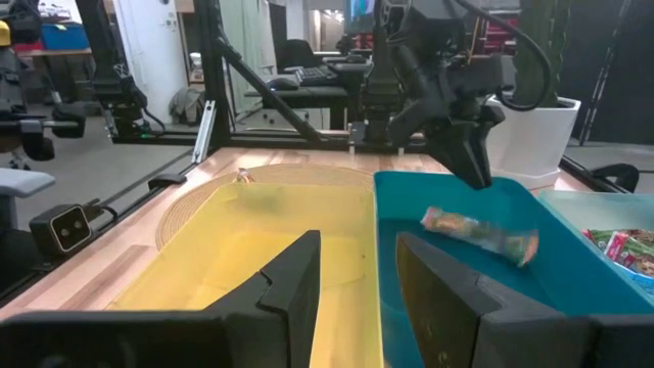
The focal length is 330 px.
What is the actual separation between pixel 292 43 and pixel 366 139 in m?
3.584

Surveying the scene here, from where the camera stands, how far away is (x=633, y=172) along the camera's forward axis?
0.558m

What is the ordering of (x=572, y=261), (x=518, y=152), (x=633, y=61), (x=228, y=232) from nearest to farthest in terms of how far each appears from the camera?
(x=572, y=261), (x=228, y=232), (x=518, y=152), (x=633, y=61)

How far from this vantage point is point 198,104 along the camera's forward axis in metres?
4.276

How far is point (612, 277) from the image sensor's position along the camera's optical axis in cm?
25.8

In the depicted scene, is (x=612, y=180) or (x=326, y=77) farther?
(x=326, y=77)

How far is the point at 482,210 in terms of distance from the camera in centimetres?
45.1

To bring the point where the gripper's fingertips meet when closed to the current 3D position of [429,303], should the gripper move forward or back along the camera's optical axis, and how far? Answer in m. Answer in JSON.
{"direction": "back", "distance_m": 0.030}

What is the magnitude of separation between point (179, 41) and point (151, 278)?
443.2 centimetres

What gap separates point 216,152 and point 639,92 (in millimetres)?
4297

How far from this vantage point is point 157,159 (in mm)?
799

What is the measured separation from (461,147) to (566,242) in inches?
5.37

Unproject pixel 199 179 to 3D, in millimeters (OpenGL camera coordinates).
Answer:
(-236, 12, -609)

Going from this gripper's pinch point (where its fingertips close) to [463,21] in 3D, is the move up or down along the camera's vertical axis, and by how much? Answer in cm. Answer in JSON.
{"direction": "up", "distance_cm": 18.0}

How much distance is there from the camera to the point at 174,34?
3.883 meters

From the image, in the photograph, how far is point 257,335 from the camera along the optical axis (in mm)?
42

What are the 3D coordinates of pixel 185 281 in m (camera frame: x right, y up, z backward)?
(-0.142, -0.095, -0.328)

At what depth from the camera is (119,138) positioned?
81.8 cm

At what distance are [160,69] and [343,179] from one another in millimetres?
3966

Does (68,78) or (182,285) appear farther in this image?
(68,78)

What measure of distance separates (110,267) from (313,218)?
0.240 m

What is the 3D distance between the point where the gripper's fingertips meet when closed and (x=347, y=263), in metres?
0.283

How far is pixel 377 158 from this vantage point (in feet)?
2.314

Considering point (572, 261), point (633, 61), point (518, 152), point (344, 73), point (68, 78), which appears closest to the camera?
point (572, 261)

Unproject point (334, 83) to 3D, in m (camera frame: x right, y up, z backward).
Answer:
(0.025, 0.388, -1.252)

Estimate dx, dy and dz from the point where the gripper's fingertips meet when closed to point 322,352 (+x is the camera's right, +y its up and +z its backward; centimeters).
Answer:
(-1.5, -12.0, -16.7)

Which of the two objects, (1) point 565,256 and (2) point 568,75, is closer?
(1) point 565,256
